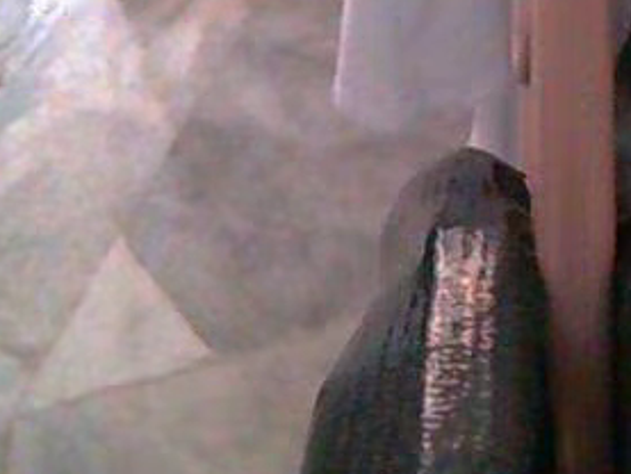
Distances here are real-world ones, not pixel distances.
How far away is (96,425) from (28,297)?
5.87 inches

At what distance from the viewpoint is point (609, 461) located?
2.66 inches

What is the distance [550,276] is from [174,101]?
1006 mm

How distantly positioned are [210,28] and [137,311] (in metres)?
0.361

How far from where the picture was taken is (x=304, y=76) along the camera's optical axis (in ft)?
3.454

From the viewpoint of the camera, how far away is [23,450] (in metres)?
0.877

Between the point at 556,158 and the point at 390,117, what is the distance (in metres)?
0.561

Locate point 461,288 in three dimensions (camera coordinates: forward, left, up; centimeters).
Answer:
(6.8, -1.1, -0.4)

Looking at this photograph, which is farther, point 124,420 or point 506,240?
point 124,420

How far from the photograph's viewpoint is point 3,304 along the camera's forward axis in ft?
3.098

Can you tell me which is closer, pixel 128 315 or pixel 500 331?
pixel 500 331

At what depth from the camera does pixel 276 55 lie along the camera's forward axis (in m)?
1.072

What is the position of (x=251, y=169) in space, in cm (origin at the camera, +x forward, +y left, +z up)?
(99.3, 6.5, 7.2)

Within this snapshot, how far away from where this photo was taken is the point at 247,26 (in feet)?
3.608

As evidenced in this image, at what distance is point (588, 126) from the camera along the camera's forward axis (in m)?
0.072

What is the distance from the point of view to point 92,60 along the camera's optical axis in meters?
1.093

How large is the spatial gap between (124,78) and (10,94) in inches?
4.80

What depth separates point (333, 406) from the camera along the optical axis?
6.7 cm

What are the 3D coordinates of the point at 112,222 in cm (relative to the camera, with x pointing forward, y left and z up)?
(97.7, 19.8, 1.8)

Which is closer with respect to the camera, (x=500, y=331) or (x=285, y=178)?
(x=500, y=331)

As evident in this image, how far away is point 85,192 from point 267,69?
0.773 feet
